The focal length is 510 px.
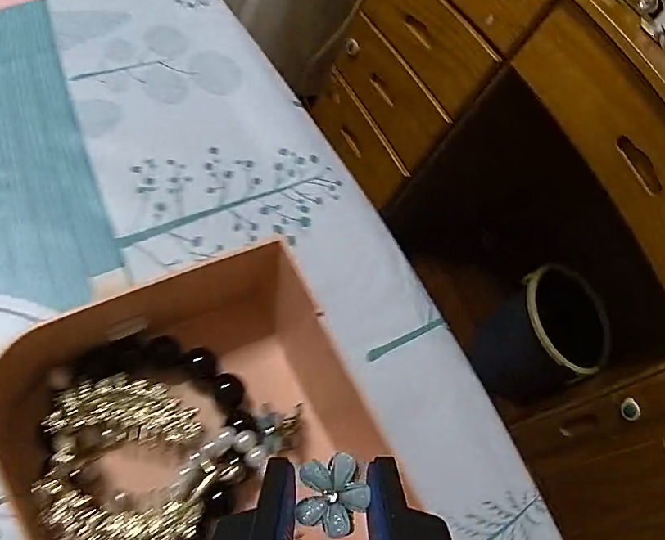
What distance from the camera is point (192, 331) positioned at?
20.6cm

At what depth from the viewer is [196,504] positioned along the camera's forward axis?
0.529ft

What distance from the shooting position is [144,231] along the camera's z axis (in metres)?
0.233

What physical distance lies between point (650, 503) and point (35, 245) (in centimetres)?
85.0

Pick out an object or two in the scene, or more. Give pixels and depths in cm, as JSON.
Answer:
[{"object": "pink box", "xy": [195, 301], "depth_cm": 19.4}, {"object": "small blue flower brooch", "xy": [331, 495], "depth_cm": 12.3}]

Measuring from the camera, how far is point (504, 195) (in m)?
1.140

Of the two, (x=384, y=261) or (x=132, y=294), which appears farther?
(x=384, y=261)

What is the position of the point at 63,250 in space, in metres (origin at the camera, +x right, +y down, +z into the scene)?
(-0.126, -0.013, 0.214)

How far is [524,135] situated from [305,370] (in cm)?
84.6

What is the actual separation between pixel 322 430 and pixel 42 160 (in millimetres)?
200

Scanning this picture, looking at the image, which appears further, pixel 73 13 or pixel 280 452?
pixel 73 13

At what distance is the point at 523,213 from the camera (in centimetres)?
112.4

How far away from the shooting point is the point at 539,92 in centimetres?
66.8

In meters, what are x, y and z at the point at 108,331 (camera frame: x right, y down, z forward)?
(-0.084, 0.021, 0.174)

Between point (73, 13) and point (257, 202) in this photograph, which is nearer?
point (257, 202)

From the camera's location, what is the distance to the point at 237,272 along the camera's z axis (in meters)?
0.196

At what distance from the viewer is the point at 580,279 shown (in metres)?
1.008

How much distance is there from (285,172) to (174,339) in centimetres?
12.4
